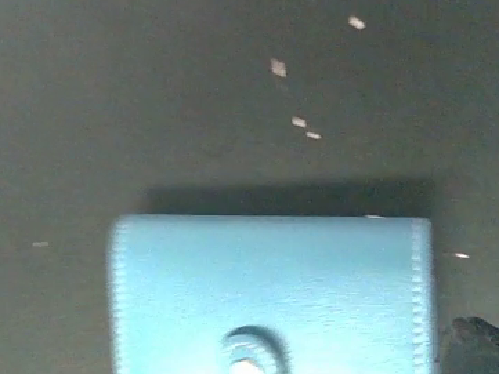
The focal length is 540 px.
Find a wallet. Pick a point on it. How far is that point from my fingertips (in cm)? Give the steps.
Where the fingertips would meet: at (206, 348), depth ≈ 9.6 cm
Wallet: at (277, 334), depth ≈ 17.2 cm
Forward = object depth − fingertip depth = 17.2 − 9.6 = 7.6 cm
Right of the fingertips ≈ 2.5 cm
Down from the fingertips ≈ 2.2 cm
Distance = √(forward² + right² + down²) = √(7.6² + 2.5² + 2.2²) = 8.3 cm
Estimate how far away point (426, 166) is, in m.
0.176
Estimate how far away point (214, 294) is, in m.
0.182
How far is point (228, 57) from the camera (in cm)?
20.5
